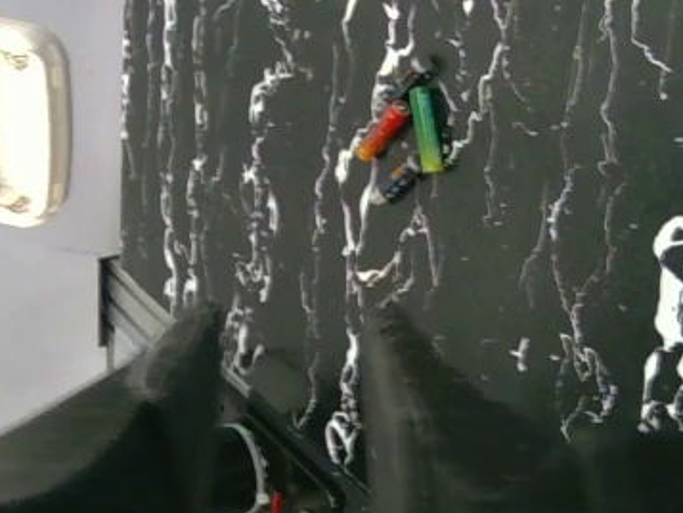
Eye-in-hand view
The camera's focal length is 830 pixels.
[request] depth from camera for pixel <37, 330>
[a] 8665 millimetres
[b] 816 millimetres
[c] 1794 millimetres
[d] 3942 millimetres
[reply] b
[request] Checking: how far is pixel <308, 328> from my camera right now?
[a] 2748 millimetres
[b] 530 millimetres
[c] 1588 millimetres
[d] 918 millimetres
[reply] b
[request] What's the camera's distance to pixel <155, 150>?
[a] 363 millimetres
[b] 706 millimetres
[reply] b
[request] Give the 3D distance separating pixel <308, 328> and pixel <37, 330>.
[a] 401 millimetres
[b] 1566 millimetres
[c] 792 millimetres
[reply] a
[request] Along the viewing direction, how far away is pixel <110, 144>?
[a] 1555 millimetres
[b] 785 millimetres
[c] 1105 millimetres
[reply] b
